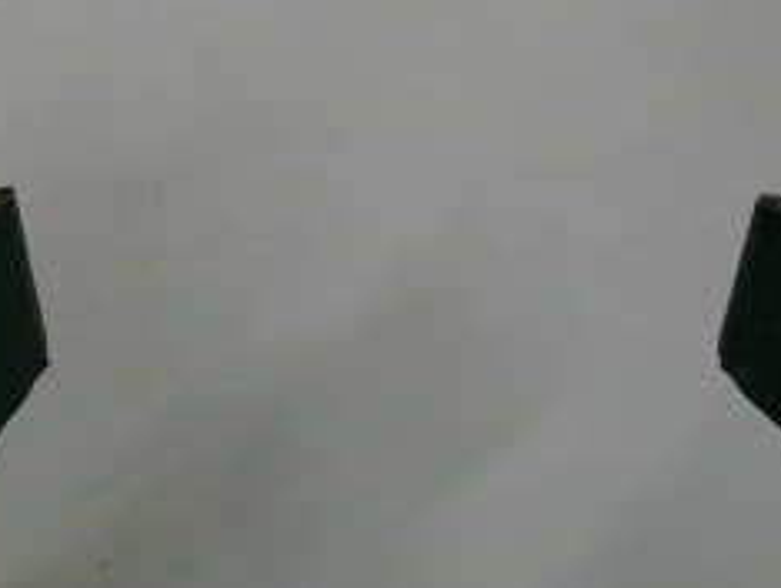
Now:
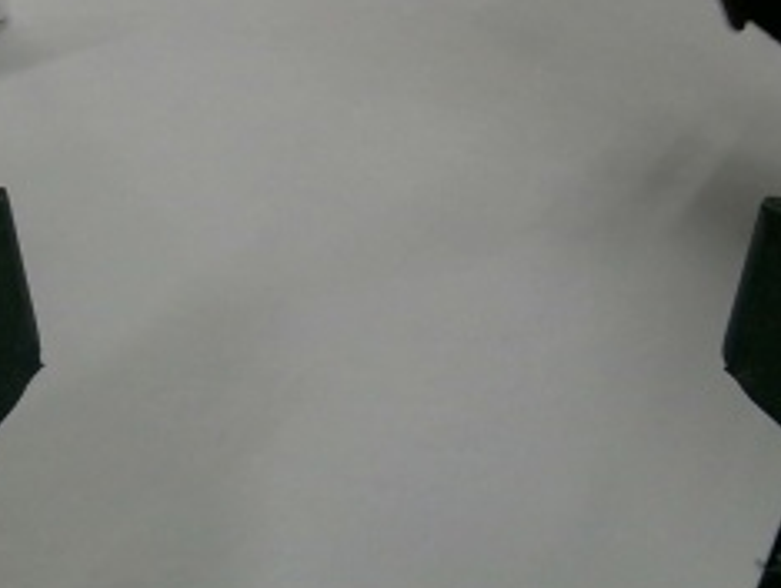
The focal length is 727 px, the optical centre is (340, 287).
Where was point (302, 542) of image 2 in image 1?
[631, 272]
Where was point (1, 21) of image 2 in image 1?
out of view
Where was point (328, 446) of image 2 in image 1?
[650, 192]
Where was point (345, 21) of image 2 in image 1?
out of view
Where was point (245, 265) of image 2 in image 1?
[552, 32]
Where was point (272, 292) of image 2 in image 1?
[581, 56]
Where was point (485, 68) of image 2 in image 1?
out of view
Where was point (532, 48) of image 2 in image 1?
out of view
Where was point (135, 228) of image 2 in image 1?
out of view
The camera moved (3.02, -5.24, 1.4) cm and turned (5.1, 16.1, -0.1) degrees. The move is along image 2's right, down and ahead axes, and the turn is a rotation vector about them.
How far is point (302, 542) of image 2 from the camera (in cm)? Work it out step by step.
Same point in image 1: (631, 272)
Lens distortion: small
Corrected for the turn = (631, 272) rotated by (-5.1, -16.1, 0.1) degrees = (413, 336)
Shift in y = 336 - 542 = -206 px
Pixels from centre = 336 - 287 = 49 px
Depth = (focal length * move down - pixels from centre * move ahead) / shift = (727 * (-5.24) - 49 * 1.4) / (-206) = (-3809.48 - 68.6) / (-206) = -3878.08 / (-206) = 18.8 cm
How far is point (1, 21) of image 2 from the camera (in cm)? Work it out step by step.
Same point in image 1: out of view, so can't triangulate
Depth by eye ~ 24.8 cm
